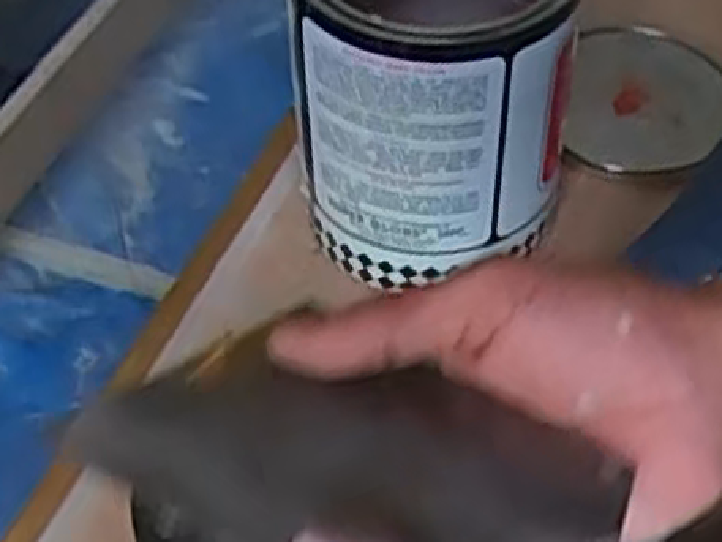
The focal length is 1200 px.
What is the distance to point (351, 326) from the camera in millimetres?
332

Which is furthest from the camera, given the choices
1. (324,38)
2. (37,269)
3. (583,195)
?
(37,269)

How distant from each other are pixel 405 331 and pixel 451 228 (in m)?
0.357

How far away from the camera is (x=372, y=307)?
33.5cm

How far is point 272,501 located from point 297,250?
0.466 meters

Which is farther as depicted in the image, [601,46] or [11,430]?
[11,430]

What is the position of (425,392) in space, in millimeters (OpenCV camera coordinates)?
(19, 35, 344)

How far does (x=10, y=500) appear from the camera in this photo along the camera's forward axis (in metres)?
1.058

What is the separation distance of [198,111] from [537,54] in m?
0.837

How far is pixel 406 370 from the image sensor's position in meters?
0.342

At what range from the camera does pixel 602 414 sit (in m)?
0.335

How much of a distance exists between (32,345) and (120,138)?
25.6 centimetres

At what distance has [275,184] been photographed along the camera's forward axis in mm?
762

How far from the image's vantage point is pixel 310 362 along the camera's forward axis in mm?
333

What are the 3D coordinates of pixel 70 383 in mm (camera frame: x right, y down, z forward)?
(-267, 103, 1139)

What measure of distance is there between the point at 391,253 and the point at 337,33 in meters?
0.153

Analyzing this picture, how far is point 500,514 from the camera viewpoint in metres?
0.308

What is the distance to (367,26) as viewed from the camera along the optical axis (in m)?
0.590

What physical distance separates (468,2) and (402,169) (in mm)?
153

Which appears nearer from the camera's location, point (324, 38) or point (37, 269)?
point (324, 38)

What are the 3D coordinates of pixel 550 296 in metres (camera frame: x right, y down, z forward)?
(0.052, 0.007, 0.326)

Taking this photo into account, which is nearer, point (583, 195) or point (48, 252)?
point (583, 195)

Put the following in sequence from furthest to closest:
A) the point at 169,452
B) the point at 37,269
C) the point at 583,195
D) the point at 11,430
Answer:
the point at 37,269
the point at 11,430
the point at 583,195
the point at 169,452
